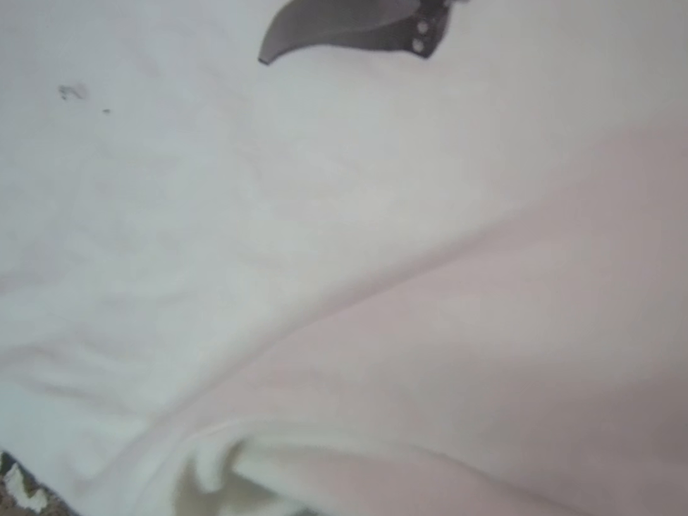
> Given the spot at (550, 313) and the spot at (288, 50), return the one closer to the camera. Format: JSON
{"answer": "spot at (550, 313)"}
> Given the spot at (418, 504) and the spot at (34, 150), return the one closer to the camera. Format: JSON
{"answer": "spot at (418, 504)"}
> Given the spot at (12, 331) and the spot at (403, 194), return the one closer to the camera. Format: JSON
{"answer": "spot at (403, 194)"}
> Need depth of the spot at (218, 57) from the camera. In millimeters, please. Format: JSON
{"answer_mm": 142}
